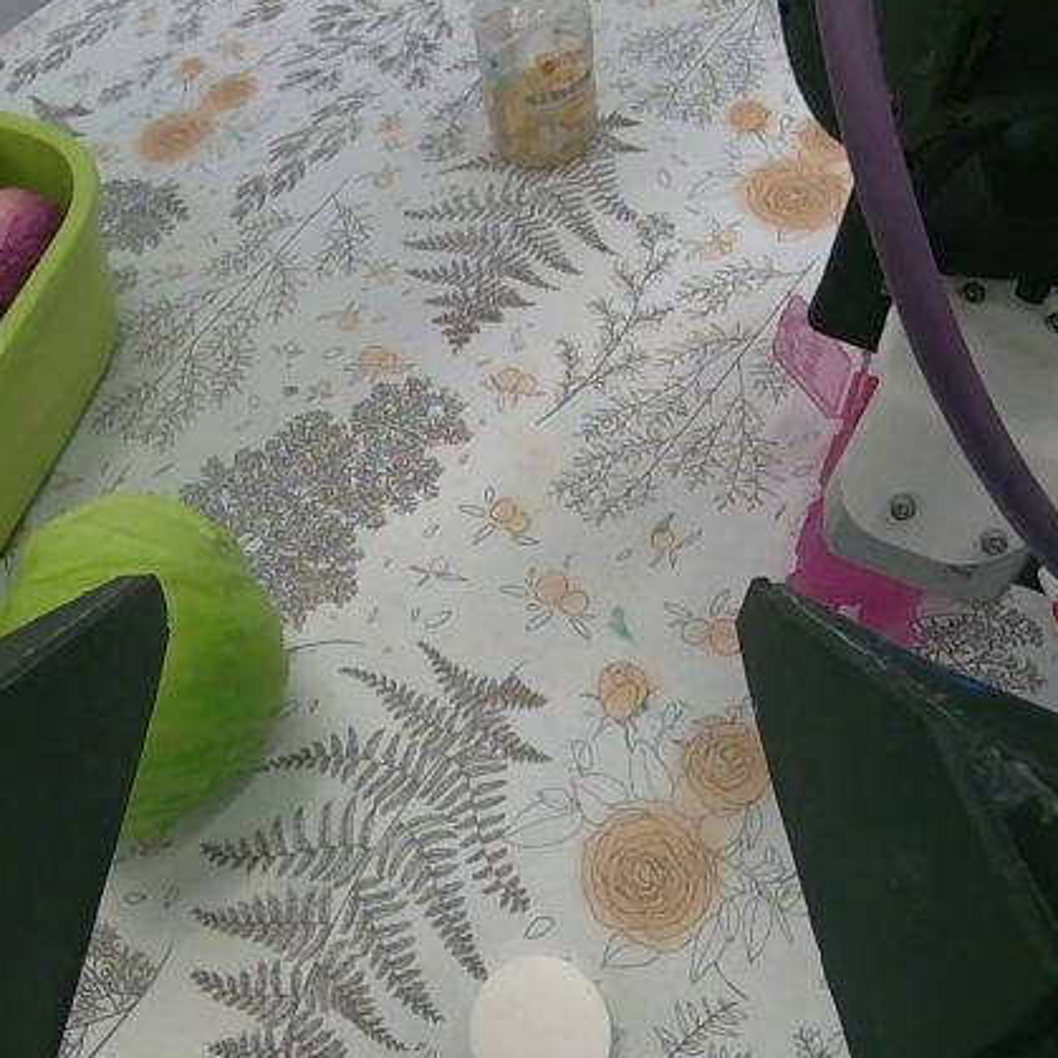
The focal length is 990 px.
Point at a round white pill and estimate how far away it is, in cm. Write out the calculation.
Position in the image: (541, 1023)
Endpoints: (470, 1017), (607, 1017)
Apparent size = 607 - 470 = 137 px
Actual size ≈ 3.8 cm
Distance = focal length · actual size / apparent size = 990 · 3.8 / 137 = 27.5 cm
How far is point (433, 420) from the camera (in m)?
0.39
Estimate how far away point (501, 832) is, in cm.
30.4
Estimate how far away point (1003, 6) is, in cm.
13.7
